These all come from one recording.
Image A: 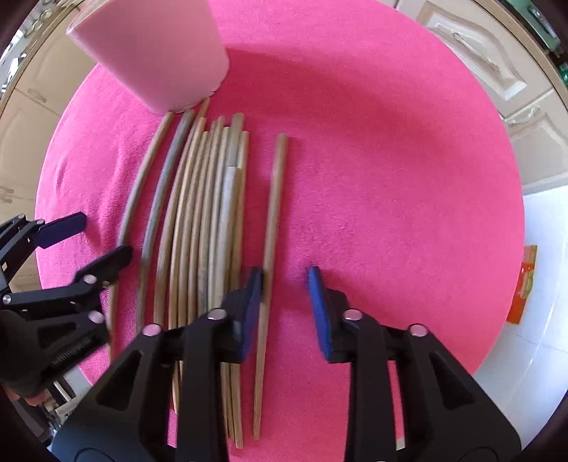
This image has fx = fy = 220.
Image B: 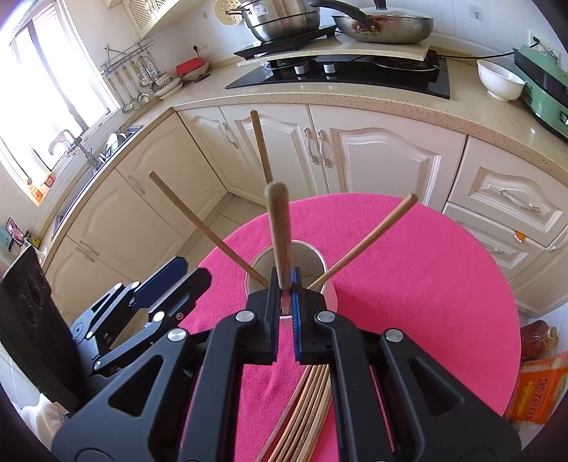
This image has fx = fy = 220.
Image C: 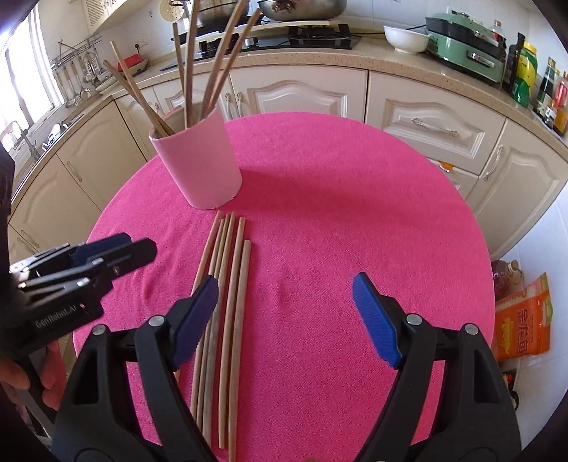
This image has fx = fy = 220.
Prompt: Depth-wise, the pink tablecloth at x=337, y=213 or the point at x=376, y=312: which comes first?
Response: The point at x=376, y=312

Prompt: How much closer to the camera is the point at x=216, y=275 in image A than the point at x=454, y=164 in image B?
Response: 26.0 cm

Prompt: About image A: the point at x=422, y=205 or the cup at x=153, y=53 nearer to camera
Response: The cup at x=153, y=53

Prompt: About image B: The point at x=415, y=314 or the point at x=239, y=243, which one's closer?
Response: The point at x=415, y=314

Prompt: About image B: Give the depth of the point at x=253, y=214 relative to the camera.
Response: 136.7 cm

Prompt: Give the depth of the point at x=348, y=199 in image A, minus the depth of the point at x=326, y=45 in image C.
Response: -32.1 cm

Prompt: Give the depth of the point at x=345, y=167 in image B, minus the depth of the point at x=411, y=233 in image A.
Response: 51.4 cm

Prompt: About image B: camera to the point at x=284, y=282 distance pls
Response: 10.3 cm

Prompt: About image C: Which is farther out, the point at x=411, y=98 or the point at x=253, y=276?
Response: The point at x=411, y=98

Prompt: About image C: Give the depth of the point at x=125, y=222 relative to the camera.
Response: 25.9 cm

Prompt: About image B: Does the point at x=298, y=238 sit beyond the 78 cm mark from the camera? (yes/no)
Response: No

